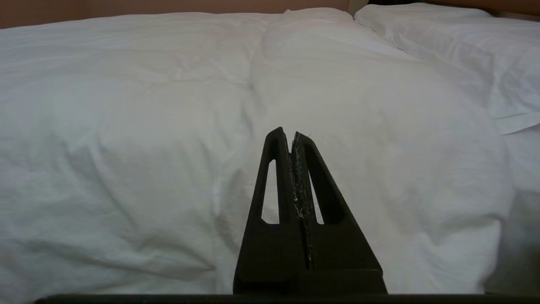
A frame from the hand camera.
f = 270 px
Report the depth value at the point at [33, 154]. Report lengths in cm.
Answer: ~45.6 cm
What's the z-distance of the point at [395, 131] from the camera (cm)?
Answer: ~35.6 cm
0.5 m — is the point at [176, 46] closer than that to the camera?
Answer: no
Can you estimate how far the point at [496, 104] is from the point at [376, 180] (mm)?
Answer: ~334 mm
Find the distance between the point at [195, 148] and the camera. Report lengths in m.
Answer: ~0.427 m
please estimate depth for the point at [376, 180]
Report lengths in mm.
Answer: ~333 mm
